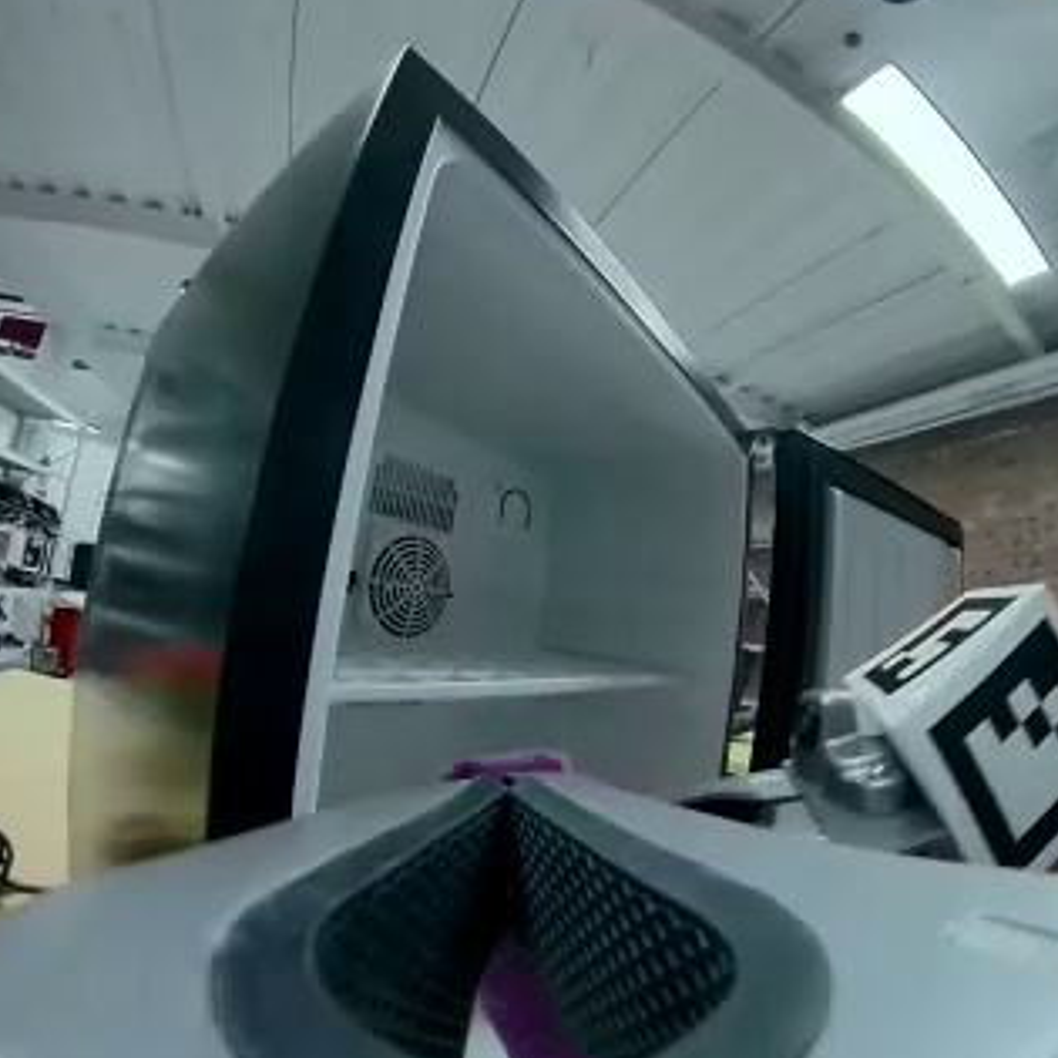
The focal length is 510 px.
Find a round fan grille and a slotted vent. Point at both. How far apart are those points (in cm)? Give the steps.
Round fan grille: pixel (408, 589), depth ≈ 38.6 cm
Slotted vent: pixel (414, 492), depth ≈ 39.8 cm
Offset in the image plane ≈ 7.7 cm
Depth offset = 39.8 - 38.6 = 1.2 cm
Distance = sqrt(offset in the image plane^2 + depth offset^2) = sqrt(7.7^2 + 1.2^2) = 7.8 cm
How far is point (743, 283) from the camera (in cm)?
234.6
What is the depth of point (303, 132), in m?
1.732
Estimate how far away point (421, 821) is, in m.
0.087
